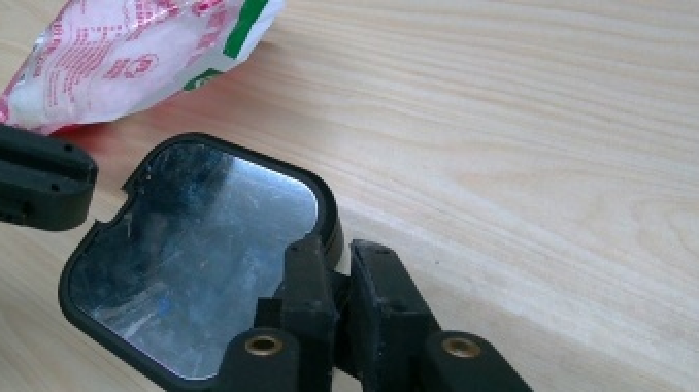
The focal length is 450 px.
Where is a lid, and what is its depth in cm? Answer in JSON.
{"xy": [194, 256], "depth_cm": 11.4}
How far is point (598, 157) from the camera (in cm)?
20.7
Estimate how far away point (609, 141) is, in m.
0.210
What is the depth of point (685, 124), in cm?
20.4
